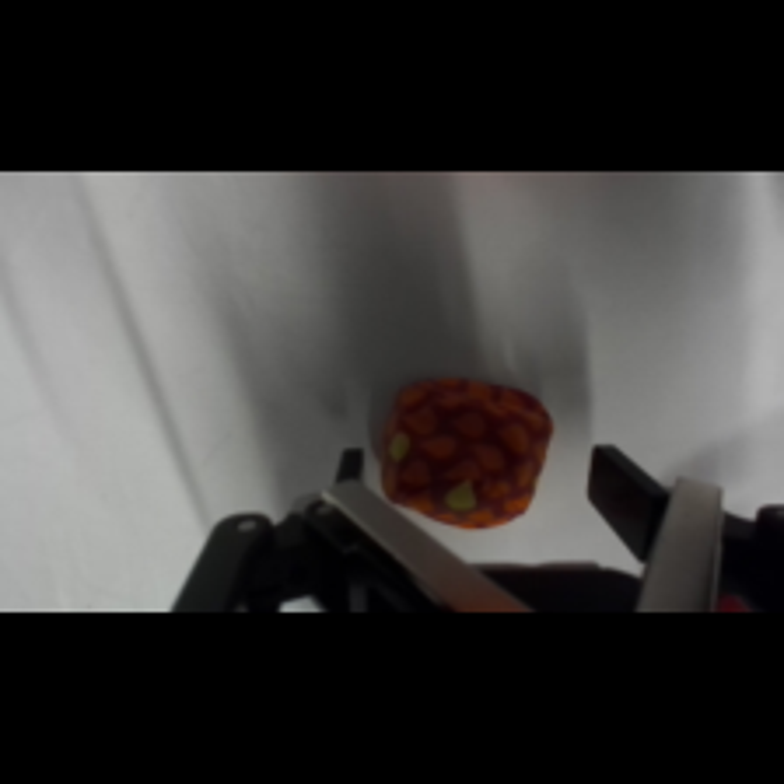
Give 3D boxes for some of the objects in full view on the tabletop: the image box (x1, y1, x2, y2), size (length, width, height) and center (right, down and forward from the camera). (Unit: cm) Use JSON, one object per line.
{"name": "orange patterned bean bag", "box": [382, 382, 553, 528], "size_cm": [5.8, 5.1, 4.9], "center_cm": [2.7, 1.9, 17.2]}

